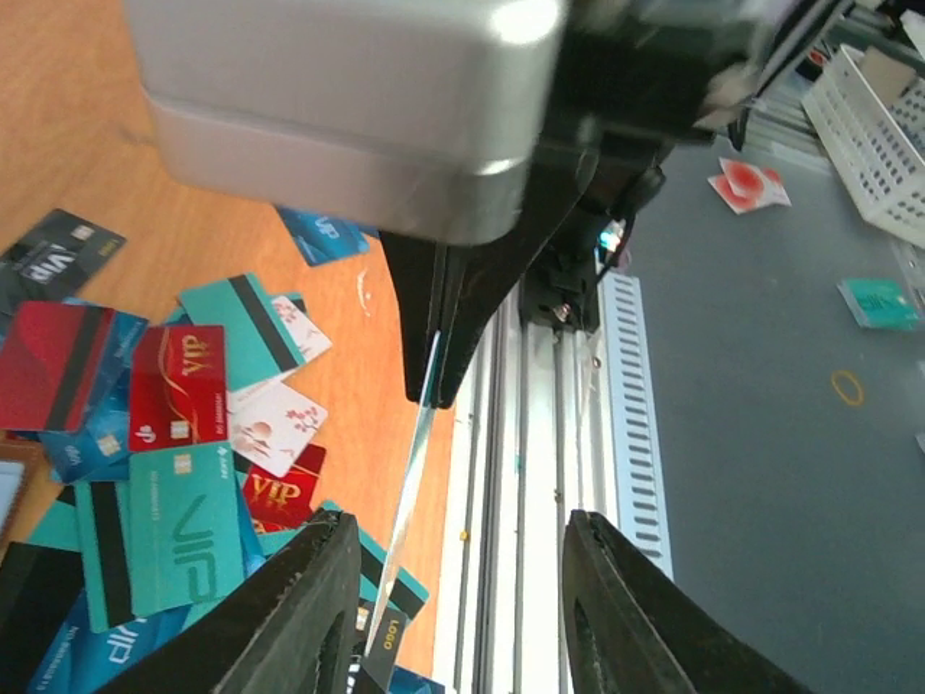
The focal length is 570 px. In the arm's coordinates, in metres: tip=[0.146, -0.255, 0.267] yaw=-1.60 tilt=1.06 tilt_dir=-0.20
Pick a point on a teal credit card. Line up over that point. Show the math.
Teal credit card: pixel (188, 560)
Spot straight below the gripper: (321, 655)
Error right in the image ≈ -0.078 m
Error up in the image ≈ 0.043 m
Image right, in the arm's axes = (cos(yaw), sin(yaw)) = (cos(-1.60), sin(-1.60)) = (-0.029, -1.000)
Image up, in the arm's axes = (-sin(yaw), cos(yaw)) = (1.000, -0.029)
Move = error right × image right + error up × image up = -0.078 × (-0.029, -1.000) + 0.043 × (1.000, -0.029) = (0.045, 0.077) m
New position = tip + move = (0.146, -0.255) + (0.045, 0.077) = (0.191, -0.178) m
Length of the move = √(0.045² + 0.077²) = 0.089 m
Lined up to begin with (within 0.02 m)? 0.089 ≥ 0.02, so no
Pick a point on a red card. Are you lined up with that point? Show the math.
Red card: pixel (178, 396)
Spot straight below the gripper: (321, 655)
Error right in the image ≈ -0.106 m
Error up in the image ≈ 0.134 m
Image right, in the arm's axes = (cos(yaw), sin(yaw)) = (cos(-1.60), sin(-1.60)) = (-0.029, -1.000)
Image up, in the arm's axes = (-sin(yaw), cos(yaw)) = (1.000, -0.029)
Move = error right × image right + error up × image up = -0.106 × (-0.029, -1.000) + 0.134 × (1.000, -0.029) = (0.137, 0.102) m
New position = tip + move = (0.146, -0.255) + (0.137, 0.102) = (0.283, -0.153) m
Length of the move = √(0.137² + 0.102²) = 0.171 m
Lined up (within 0.02 m)? 0.171 ≥ 0.02, so no
